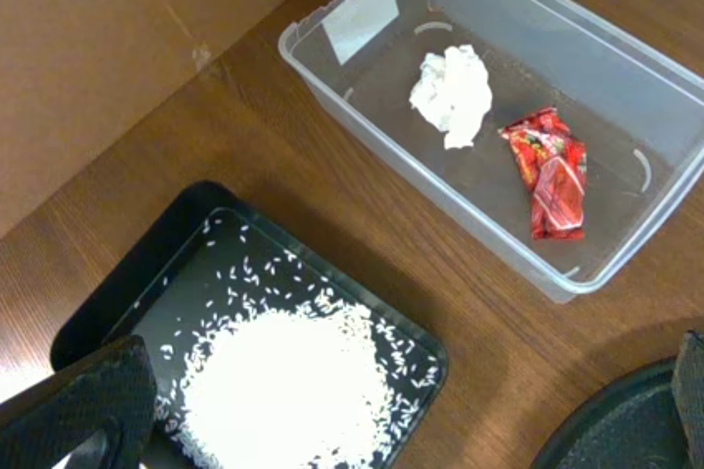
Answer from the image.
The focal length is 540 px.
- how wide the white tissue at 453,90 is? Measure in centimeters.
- 7.0 cm
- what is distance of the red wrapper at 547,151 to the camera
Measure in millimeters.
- 441 mm
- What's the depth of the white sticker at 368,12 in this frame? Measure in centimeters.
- 50.8 cm
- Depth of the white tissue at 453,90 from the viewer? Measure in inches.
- 19.0 in
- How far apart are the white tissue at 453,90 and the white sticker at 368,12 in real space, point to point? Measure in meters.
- 0.113 m
